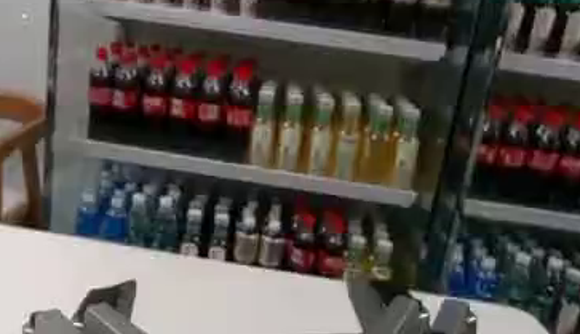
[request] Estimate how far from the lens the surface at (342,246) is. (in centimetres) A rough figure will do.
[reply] around 139 centimetres
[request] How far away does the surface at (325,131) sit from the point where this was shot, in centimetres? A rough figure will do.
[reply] around 134 centimetres
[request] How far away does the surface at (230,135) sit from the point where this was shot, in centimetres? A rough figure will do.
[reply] around 137 centimetres
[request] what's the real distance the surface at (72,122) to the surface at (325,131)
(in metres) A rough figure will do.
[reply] around 0.65 metres
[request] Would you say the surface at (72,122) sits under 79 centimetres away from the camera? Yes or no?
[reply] no
